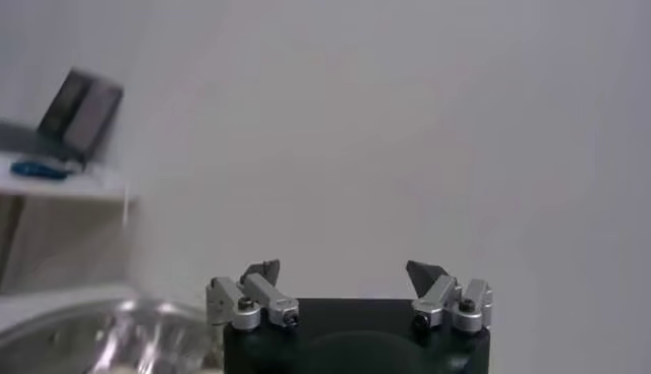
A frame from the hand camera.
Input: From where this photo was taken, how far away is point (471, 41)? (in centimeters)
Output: 48.4 centimeters
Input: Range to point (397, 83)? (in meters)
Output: 0.532 meters
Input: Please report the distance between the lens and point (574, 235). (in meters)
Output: 0.396 meters
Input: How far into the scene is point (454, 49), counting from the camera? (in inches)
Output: 19.5 inches
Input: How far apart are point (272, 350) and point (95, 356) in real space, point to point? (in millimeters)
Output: 377 millimeters
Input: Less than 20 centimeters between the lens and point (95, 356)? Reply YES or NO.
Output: NO
